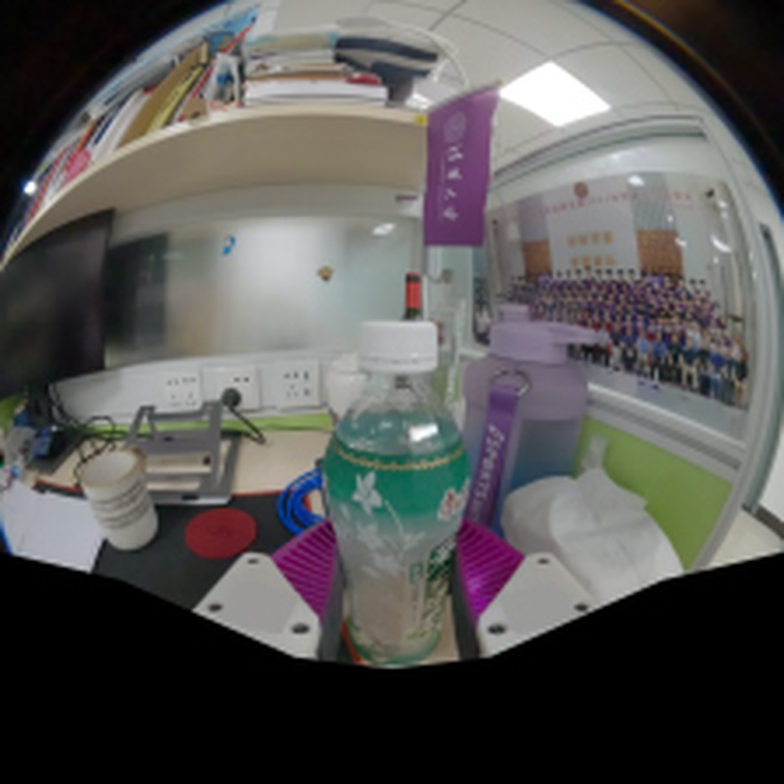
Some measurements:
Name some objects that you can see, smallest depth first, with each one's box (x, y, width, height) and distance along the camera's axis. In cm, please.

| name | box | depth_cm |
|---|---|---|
| white plastic bag | [500, 469, 182, 133] | 13.8 |
| purple water bottle | [462, 315, 133, 217] | 20.0 |
| purple pennant flag | [424, 88, 73, 157] | 25.2 |
| red round coaster | [186, 508, 70, 52] | 25.8 |
| blue cable coil | [276, 469, 46, 67] | 31.7 |
| gray laptop stand | [126, 402, 116, 102] | 33.6 |

